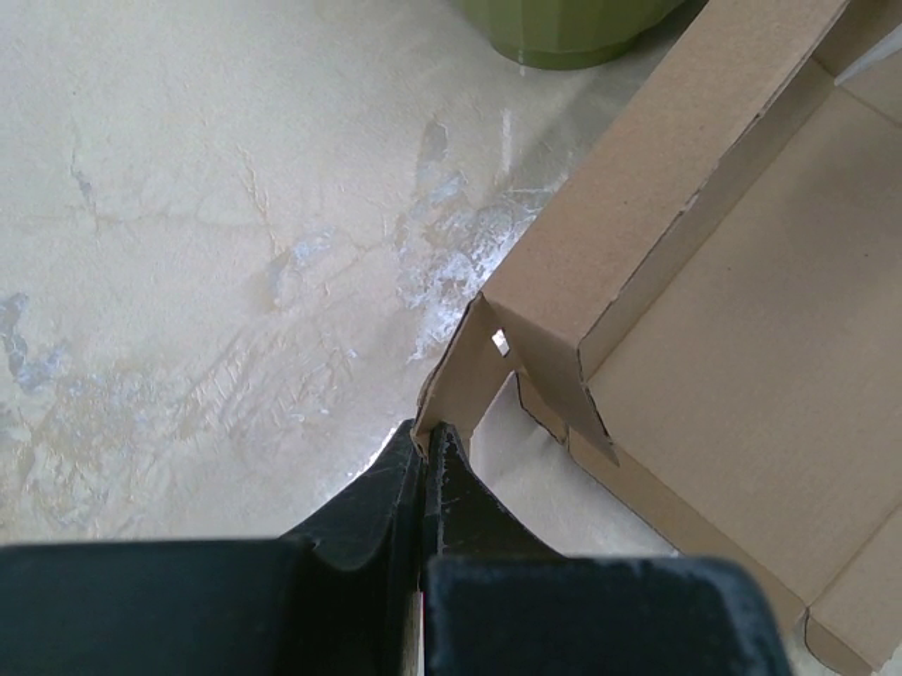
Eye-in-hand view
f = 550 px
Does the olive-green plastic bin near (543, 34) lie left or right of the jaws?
Right.

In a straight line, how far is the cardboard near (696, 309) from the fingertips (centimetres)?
15.4 cm.

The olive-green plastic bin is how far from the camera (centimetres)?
22.4 cm.

